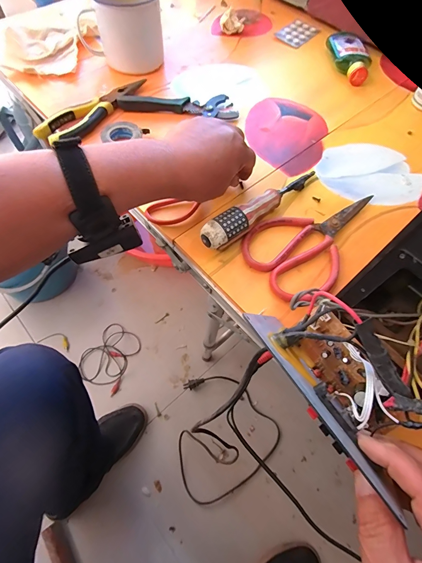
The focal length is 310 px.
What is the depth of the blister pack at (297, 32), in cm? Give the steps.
Edges: (274, 34), (319, 31)
Physical size parallel to the image plane ≈ 8.4 cm
Size in the image = sqrt((319 - 274)^2 + (34 - 31)^2) = 45 px
Depth = focal length * physical size / size in the image = 310 * 8.4 / 45 = 57.9 cm
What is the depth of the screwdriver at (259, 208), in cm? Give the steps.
Edges: (204, 245), (314, 171)
Physical size parallel to the image plane ≈ 15.8 cm
Size in the image = sqrt((314 - 204)^2 + (245 - 171)^2) = 133 px
Depth = focal length * physical size / size in the image = 310 * 15.8 / 133 = 36.8 cm
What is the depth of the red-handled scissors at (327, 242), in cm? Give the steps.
Edges: (245, 235), (364, 206)
Physical size parallel to the image plane ≈ 14.5 cm
Size in the image = sqrt((364 - 245)^2 + (235 - 206)^2) = 122 px
Depth = focal length * physical size / size in the image = 310 * 14.5 / 122 = 36.8 cm
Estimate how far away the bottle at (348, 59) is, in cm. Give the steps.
Edges: (335, 33), (361, 85)
Physical size parallel to the image plane ≈ 9.9 cm
Size in the image = sqrt((361 - 335)^2 + (85 - 33)^2) = 58 px
Depth = focal length * physical size / size in the image = 310 * 9.9 / 58 = 52.9 cm
